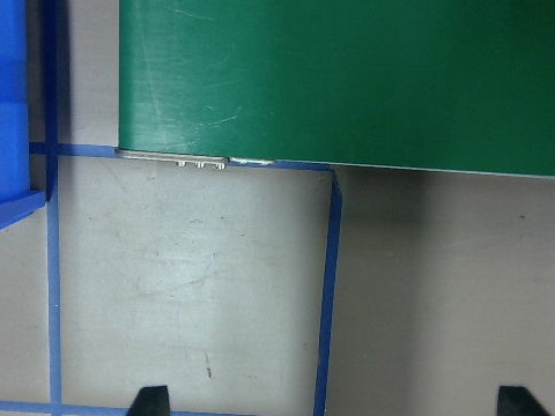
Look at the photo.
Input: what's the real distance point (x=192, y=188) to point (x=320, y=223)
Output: Roughly 114 millimeters.
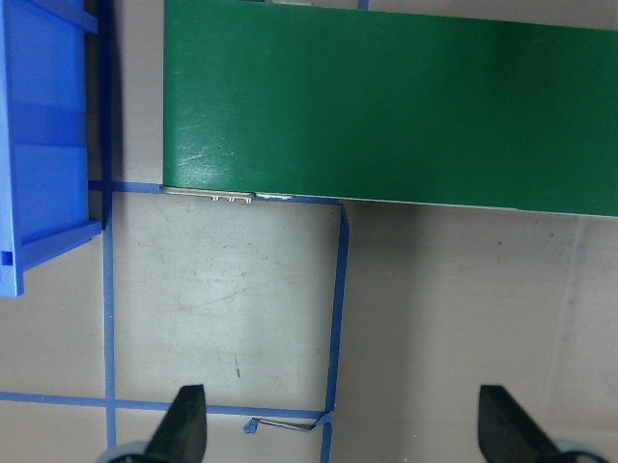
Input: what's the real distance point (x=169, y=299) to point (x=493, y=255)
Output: Roughly 342 millimeters.
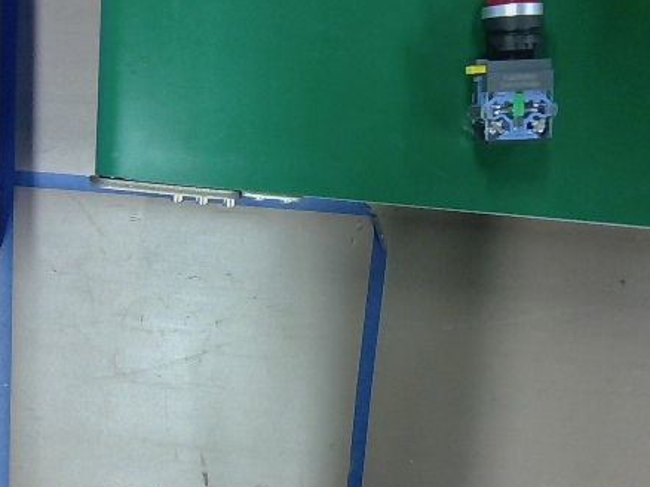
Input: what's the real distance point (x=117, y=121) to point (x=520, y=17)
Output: Roughly 214 millimeters.
